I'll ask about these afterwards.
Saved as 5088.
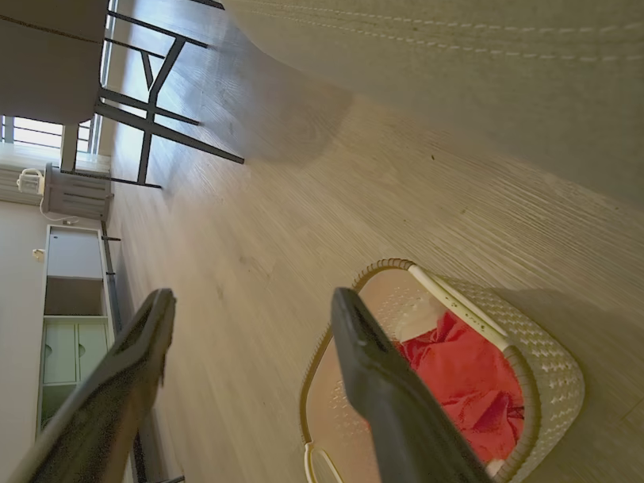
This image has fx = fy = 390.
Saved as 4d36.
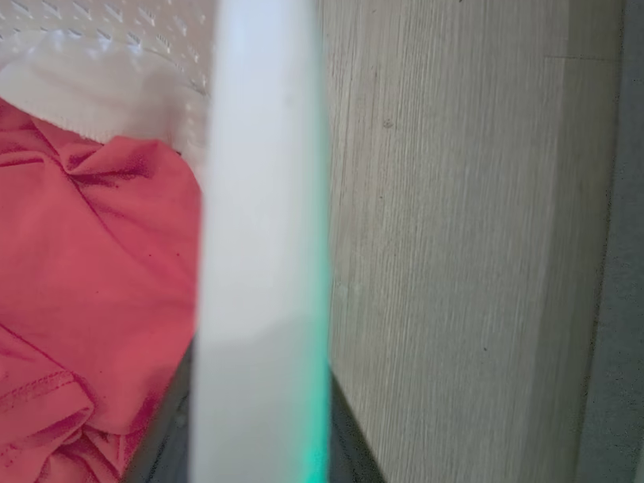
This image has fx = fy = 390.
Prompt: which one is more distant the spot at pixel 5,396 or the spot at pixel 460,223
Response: the spot at pixel 460,223

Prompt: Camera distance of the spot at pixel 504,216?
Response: 288 mm

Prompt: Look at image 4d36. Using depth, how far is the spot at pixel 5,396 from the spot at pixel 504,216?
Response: 300 mm

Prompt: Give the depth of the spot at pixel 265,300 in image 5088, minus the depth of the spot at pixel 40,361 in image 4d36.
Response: 792 mm

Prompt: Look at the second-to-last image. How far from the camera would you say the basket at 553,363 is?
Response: 371 mm

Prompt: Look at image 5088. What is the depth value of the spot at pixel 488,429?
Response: 414 mm

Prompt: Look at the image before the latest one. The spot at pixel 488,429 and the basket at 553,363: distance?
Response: 96 mm

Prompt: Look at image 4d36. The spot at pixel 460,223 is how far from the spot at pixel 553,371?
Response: 115 mm

